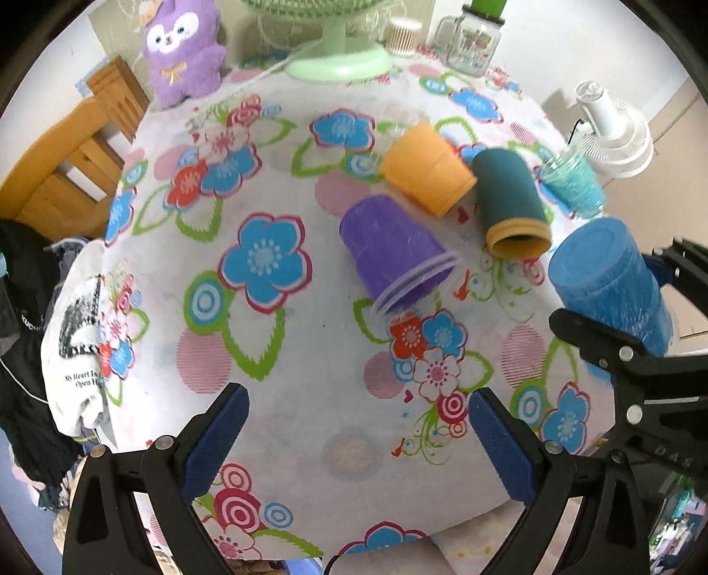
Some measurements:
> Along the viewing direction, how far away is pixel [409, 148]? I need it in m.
0.190 metres
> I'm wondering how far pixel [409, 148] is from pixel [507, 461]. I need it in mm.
218 millimetres
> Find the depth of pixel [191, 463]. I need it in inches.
2.4 inches
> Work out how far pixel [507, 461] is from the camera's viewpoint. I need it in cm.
7.2 centimetres
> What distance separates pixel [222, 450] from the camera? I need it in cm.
8.2 centimetres
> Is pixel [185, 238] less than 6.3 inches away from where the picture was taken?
no
